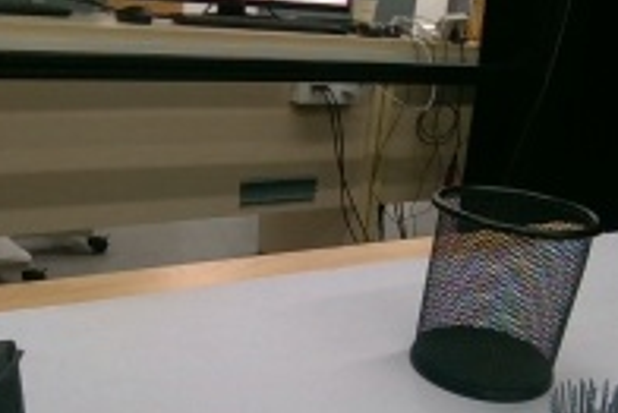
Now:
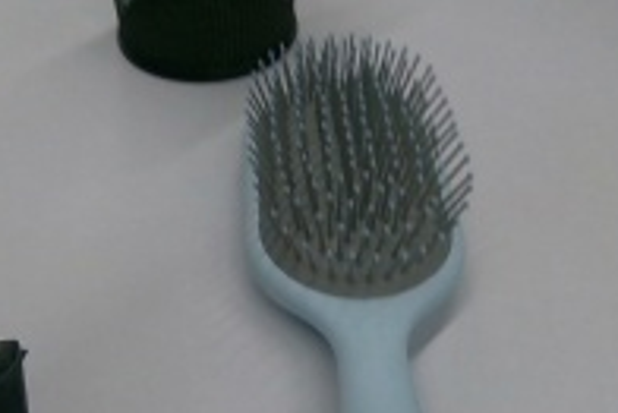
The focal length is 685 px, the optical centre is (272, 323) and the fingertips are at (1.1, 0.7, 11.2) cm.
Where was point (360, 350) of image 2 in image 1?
out of view
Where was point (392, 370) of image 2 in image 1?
out of view
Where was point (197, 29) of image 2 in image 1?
[482, 362]
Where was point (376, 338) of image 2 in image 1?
out of view
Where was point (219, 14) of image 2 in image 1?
[495, 357]
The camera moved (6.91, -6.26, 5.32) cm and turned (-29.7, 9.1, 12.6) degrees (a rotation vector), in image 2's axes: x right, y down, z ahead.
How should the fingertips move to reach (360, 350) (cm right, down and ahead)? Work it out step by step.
Match in image 1: out of view, so can't triangulate
Depth by eye ≈ 19.3 cm
Right of the camera = (x − centre x) × depth / focal length = (360 − 272) × 19.3 / 685 = 2.5 cm
Down from the camera = (y − centre y) × depth / focal length = (350 − 323) × 19.3 / 685 = 0.8 cm
Offset = (right, down, depth) − fingertips = (2.5, 0.8, 19.3) − (1.1, 0.7, 11.2) = (1.4, 0.1, 8.1) cm
Between the fingers? no
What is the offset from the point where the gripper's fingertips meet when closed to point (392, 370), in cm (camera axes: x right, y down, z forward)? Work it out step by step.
Match in image 1: out of view, so can't triangulate
Depth by eye ≈ 18.9 cm
Right of the camera = (x − centre x) × depth / focal length = (392 − 272) × 18.9 / 685 = 3.3 cm
Down from the camera = (y − centre y) × depth / focal length = (370 − 323) × 18.9 / 685 = 1.3 cm
Offset = (right, down, depth) − fingertips = (3.3, 1.3, 18.9) − (1.1, 0.7, 11.2) = (2.2, 0.6, 7.7) cm
Between the fingers? no
